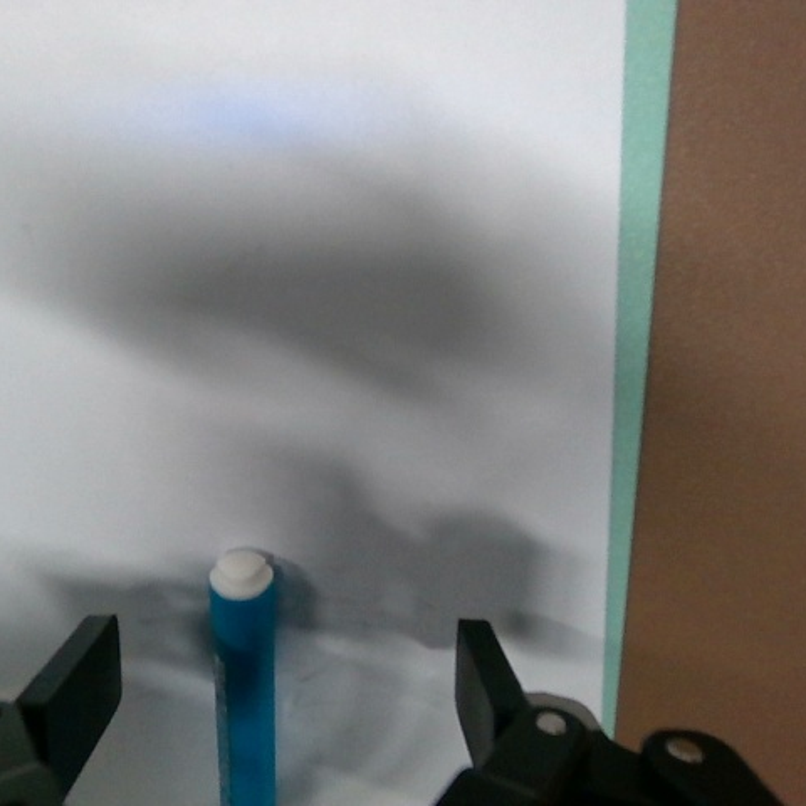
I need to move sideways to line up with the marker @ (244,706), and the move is 1.3 cm to the left.
